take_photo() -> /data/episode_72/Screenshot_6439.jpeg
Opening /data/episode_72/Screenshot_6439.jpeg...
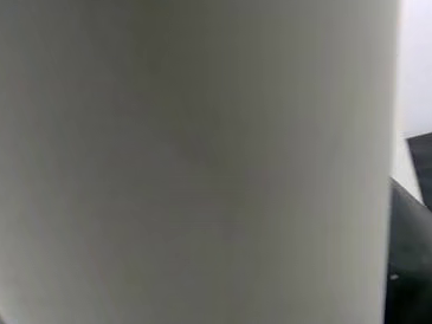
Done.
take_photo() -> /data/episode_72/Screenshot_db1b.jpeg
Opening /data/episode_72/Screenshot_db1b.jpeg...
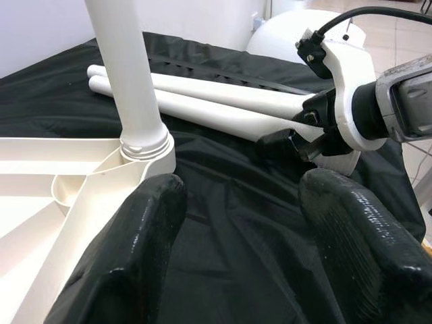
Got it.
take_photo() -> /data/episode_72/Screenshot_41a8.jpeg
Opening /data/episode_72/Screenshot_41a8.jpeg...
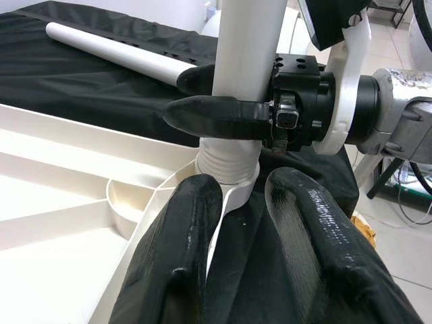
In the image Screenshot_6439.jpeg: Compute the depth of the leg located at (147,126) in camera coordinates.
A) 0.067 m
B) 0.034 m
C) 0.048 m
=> C)
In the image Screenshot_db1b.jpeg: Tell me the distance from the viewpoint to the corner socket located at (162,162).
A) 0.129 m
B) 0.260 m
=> B)
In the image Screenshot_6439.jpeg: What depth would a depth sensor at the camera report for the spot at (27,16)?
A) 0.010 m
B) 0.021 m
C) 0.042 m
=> C)
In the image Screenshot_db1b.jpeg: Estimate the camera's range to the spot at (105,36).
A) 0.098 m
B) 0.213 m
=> B)
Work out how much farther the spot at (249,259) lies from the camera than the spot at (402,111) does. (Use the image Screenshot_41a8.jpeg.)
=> 0.028 m
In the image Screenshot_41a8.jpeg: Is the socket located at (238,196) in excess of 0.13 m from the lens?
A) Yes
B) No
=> A)
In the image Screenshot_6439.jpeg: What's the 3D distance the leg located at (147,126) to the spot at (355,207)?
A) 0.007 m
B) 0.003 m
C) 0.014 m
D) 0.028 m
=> D)
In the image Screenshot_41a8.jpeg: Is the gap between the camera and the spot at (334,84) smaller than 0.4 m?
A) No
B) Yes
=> B)
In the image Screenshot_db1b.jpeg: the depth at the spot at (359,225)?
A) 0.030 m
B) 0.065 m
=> B)
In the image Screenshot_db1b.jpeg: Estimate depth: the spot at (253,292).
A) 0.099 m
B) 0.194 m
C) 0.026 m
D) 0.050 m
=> B)
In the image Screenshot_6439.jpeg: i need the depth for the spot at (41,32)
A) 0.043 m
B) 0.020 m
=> A)
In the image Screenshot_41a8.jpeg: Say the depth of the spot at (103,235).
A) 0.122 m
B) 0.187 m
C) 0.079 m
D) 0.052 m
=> B)
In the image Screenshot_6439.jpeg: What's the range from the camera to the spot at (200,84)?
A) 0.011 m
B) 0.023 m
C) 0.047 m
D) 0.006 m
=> C)
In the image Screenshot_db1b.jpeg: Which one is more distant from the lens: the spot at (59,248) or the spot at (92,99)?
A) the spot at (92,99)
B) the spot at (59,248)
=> A)
